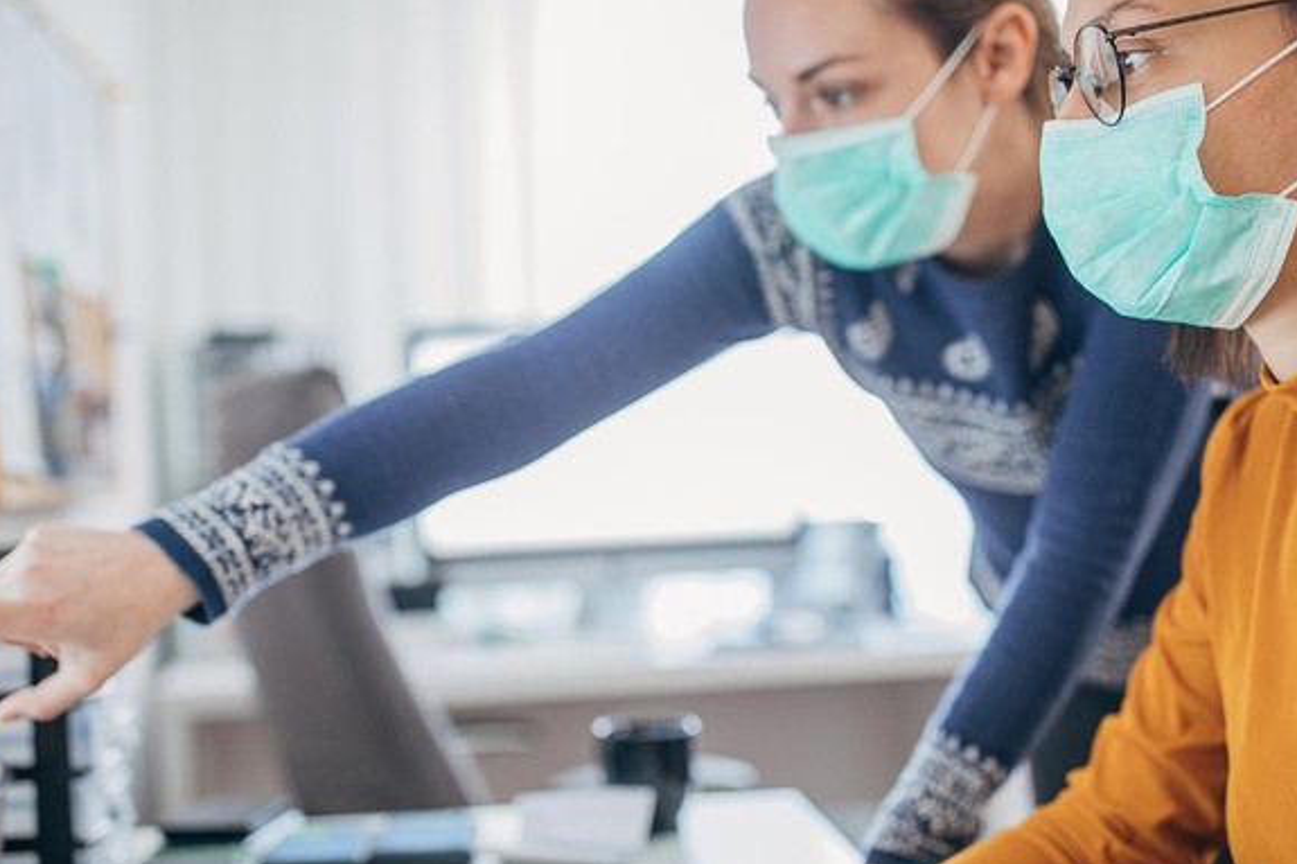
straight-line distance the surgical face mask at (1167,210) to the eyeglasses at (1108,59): 7.4 cm
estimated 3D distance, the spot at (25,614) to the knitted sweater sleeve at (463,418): 28.6 cm
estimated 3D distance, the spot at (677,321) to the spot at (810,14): 19.5 cm
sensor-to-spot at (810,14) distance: 122.0 cm
